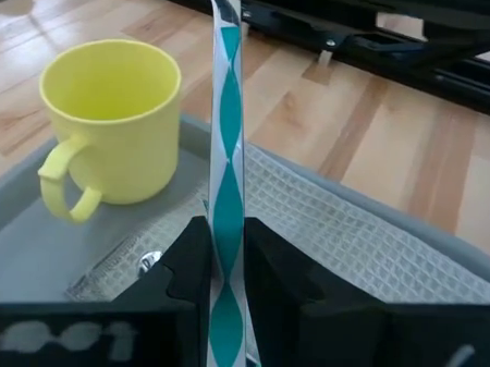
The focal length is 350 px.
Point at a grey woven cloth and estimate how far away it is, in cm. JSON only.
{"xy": [365, 248], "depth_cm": 22.3}
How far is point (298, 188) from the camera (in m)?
0.254
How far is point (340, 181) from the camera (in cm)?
29.6
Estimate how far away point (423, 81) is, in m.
0.385
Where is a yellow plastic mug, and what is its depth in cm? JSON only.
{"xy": [111, 80], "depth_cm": 24.0}
